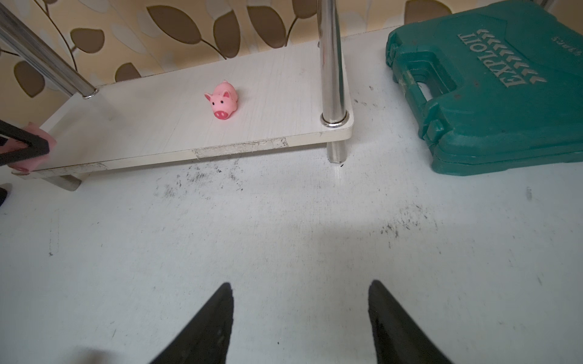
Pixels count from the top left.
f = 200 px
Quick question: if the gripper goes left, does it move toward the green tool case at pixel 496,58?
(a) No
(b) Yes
(a) No

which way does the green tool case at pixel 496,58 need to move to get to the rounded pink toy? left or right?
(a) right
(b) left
(b) left

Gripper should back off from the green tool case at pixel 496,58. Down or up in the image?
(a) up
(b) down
(b) down

